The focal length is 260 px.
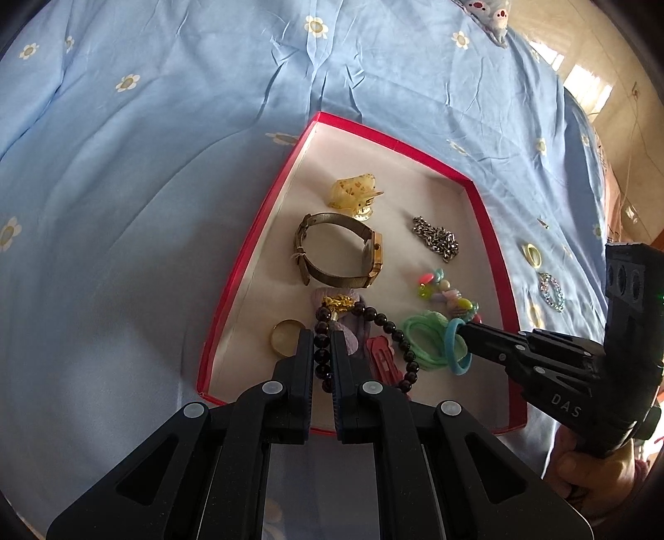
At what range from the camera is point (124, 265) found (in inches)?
4.55

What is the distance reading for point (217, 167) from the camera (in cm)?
17.8

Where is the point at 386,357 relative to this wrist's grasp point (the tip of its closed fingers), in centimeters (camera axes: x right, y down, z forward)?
(3.8, 1.3, 0.7)

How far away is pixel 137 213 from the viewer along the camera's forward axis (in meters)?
0.134

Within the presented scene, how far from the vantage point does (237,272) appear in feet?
0.399

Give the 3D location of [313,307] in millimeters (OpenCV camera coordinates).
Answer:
(-4, 20, 150)

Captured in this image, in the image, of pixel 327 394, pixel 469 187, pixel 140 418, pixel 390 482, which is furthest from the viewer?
pixel 469 187

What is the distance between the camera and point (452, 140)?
375mm

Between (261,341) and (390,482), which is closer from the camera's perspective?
(390,482)

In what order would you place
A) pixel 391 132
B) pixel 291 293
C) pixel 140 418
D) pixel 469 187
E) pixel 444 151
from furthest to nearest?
pixel 444 151
pixel 391 132
pixel 469 187
pixel 291 293
pixel 140 418

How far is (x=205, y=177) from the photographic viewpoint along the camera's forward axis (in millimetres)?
168

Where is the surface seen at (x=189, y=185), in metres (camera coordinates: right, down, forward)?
(-0.094, -0.064, 0.159)

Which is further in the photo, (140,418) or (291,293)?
(291,293)

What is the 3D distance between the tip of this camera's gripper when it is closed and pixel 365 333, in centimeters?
2.8

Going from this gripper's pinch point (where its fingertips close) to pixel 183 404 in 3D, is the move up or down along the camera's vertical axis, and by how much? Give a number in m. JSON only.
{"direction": "down", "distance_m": 0.029}

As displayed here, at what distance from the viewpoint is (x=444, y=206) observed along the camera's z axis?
0.846 feet

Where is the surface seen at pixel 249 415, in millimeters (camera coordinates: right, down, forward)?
(-20, 41, 64)

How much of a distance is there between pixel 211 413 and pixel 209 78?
1.410 feet

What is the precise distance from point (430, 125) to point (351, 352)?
1.392 ft

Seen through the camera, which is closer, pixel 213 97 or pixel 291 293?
pixel 291 293

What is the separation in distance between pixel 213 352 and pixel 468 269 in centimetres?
22.3

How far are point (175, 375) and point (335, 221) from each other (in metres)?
0.146

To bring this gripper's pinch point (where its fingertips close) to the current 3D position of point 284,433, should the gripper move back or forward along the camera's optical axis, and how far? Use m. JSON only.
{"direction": "back", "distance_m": 0.065}

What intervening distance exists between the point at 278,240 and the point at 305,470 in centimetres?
14.1

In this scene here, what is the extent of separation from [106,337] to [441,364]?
19.5 cm

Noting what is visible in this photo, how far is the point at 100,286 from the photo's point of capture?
0.104m

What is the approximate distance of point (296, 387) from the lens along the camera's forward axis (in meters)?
0.079
